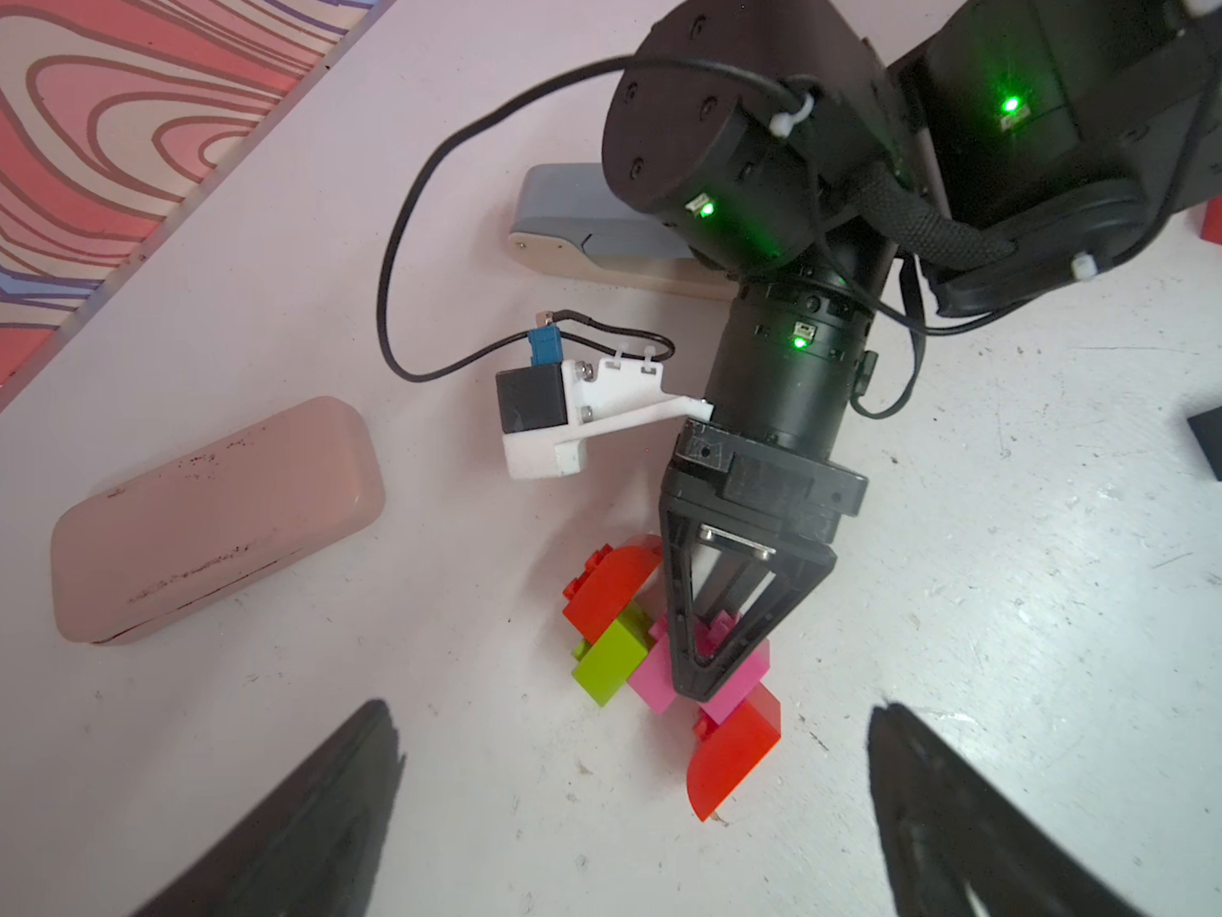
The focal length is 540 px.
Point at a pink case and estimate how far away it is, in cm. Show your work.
Pixel: (204, 525)
Edge pixels: (181, 458), (239, 588)
Apparent span = √((239 - 181)² + (588 - 458)²) = 142 px
Actual span ≈ 7.1 cm
Distance from the camera = focal length × actual span / apparent span = 540 × 7.1 / 142 = 27.0 cm
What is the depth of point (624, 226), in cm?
27.3
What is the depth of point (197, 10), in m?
0.34
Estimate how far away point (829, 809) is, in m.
0.24
